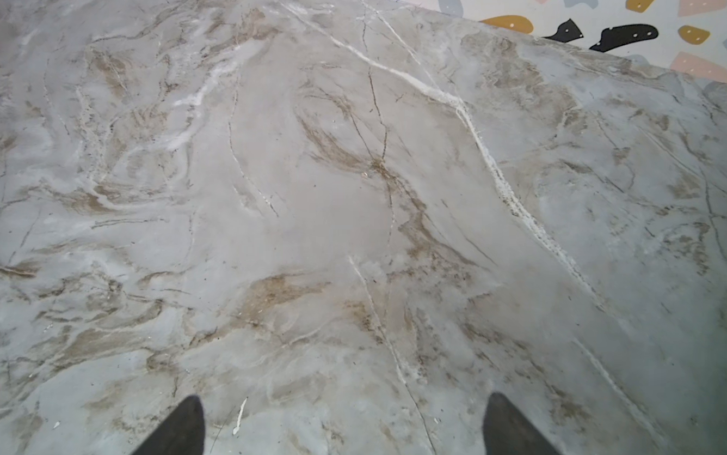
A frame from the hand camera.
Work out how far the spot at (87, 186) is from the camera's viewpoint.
I'd estimate 28.1 cm.
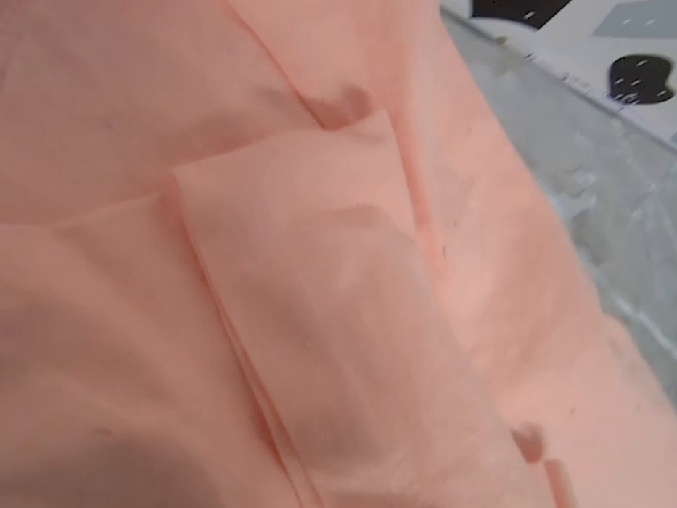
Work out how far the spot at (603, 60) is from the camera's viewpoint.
I'd estimate 25.1 cm.
